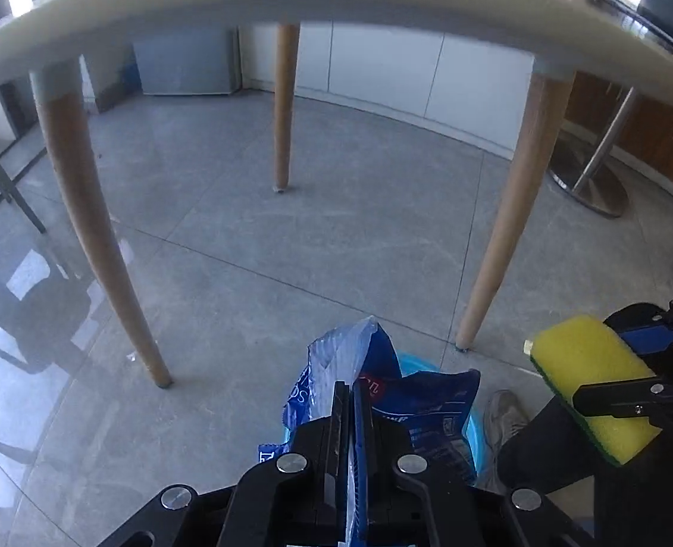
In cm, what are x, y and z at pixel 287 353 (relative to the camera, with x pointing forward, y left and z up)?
(77.0, 10.5, -17.1)

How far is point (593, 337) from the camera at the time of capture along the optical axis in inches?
6.64

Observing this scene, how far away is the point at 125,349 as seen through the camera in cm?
74.8

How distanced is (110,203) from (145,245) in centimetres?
27.8

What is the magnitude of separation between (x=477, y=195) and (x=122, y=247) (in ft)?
3.58

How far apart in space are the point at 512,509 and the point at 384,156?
47.94 inches

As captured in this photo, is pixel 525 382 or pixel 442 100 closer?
pixel 525 382

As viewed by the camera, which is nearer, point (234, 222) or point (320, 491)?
point (320, 491)

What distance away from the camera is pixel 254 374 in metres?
0.74

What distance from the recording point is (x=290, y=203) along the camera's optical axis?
103.6cm

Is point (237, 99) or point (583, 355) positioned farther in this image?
point (237, 99)

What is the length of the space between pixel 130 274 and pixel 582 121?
1.95 meters

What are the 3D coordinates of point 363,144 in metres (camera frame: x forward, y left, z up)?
(1.218, -0.092, 0.450)

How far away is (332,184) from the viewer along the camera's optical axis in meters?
1.09

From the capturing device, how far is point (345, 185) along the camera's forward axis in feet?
3.57

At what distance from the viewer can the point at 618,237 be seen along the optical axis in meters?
1.06

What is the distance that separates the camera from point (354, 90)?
126.7 cm

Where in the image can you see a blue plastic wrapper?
(405,406)
